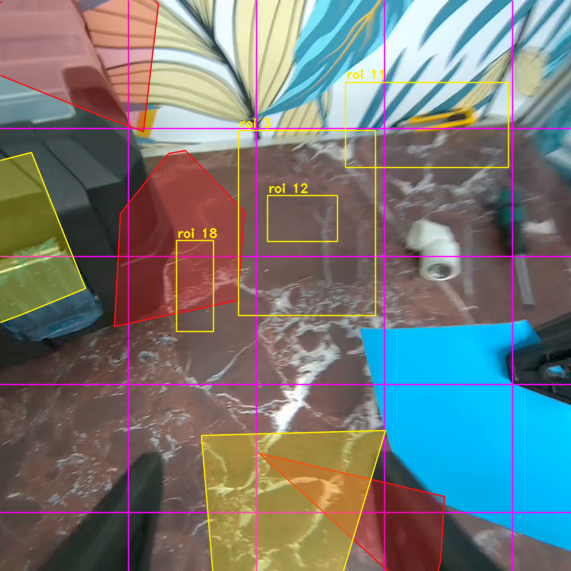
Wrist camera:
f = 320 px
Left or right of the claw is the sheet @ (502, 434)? Right
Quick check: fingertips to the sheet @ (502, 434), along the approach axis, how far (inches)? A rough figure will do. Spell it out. Two inches
